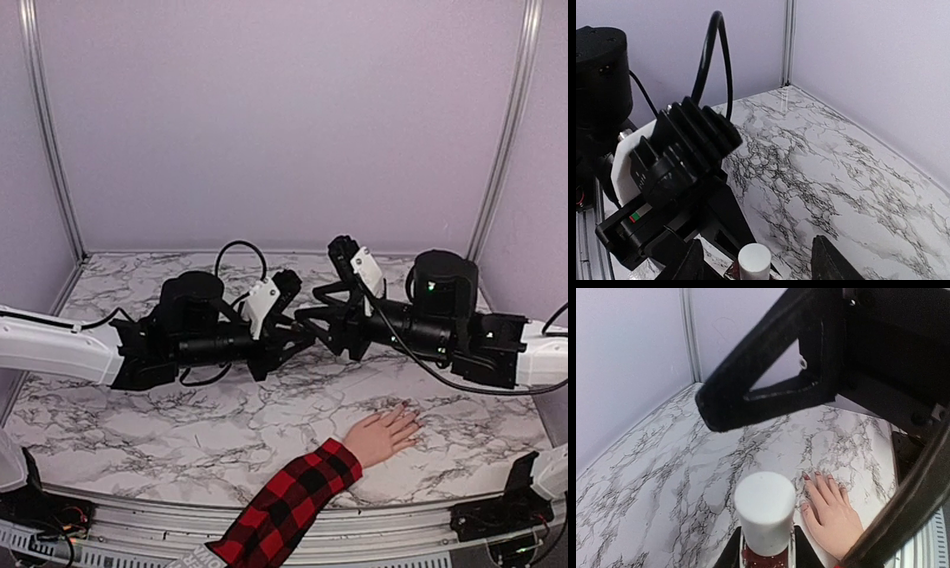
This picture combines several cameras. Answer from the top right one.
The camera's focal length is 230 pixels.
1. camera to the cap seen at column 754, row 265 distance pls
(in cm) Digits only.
9.4
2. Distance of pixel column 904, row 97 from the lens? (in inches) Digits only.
20.7
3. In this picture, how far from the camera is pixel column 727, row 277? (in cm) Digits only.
11.5
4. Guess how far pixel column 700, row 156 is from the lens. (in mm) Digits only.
67
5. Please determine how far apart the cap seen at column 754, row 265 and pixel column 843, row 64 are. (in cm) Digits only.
69.4
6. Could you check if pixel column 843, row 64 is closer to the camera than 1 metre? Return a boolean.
true
